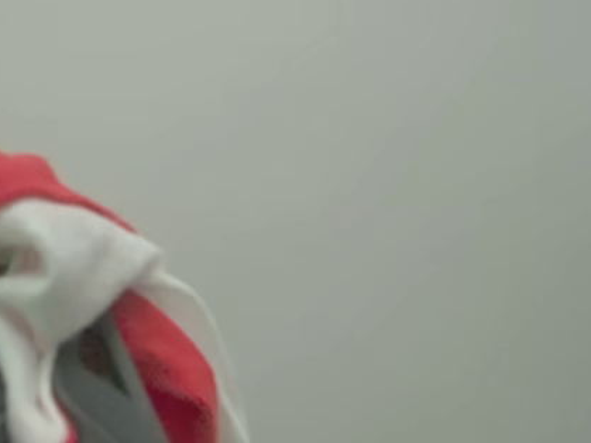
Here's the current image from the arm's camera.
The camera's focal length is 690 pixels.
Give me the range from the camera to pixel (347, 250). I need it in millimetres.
Estimated at 772 millimeters.
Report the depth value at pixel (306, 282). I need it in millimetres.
Looks like 742 millimeters.
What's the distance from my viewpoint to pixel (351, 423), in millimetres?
It's about 800 millimeters away.
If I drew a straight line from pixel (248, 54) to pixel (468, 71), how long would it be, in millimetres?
Straight line: 291 millimeters.
